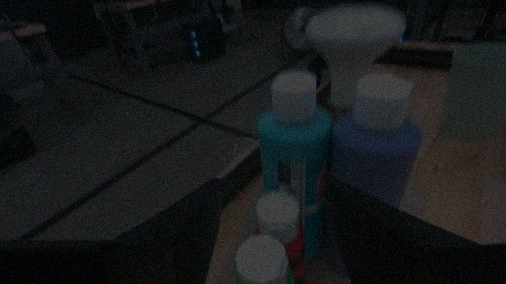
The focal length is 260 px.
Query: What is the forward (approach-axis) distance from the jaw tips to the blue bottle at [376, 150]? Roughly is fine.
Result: ~4cm
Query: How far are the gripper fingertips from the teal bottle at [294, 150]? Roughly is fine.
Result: ~5cm
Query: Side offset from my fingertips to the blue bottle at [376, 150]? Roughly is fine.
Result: right 6cm
